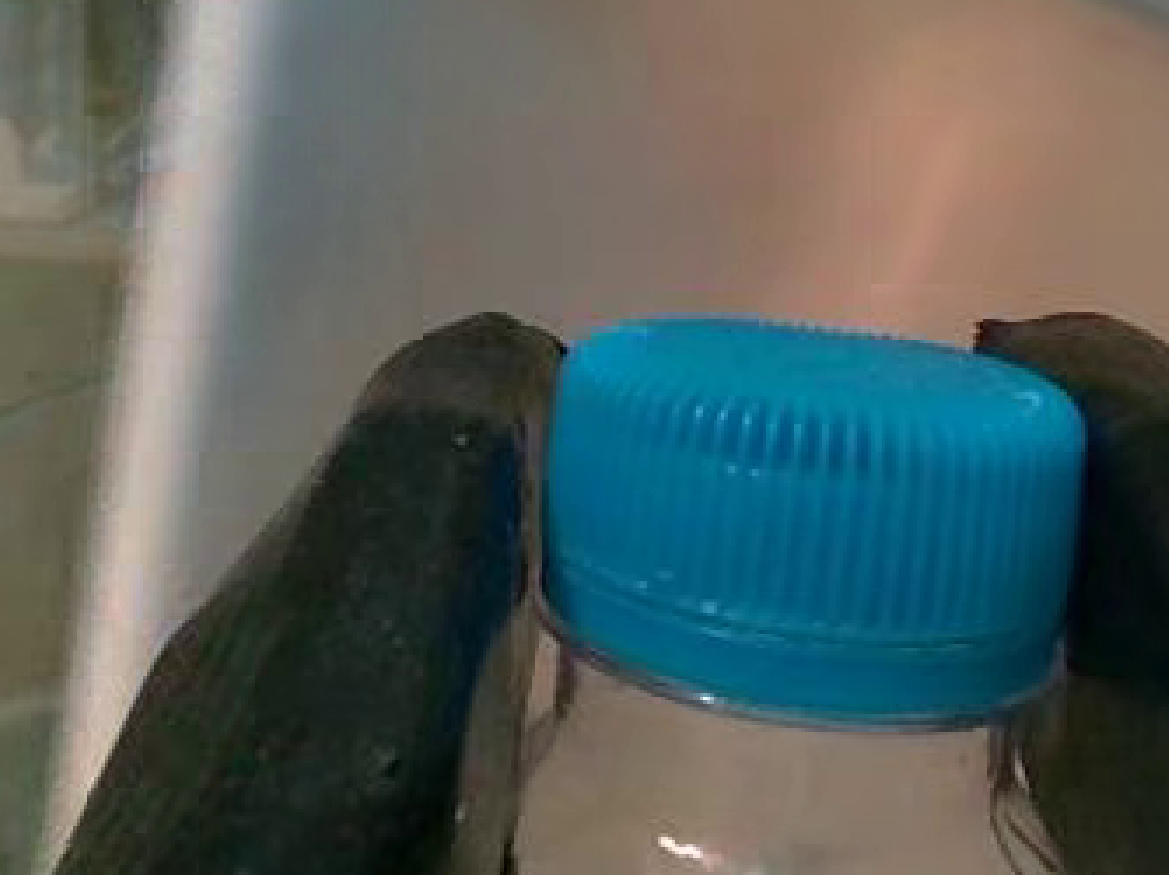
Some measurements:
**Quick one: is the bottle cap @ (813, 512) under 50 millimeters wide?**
yep

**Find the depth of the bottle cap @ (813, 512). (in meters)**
0.072 meters from the camera.

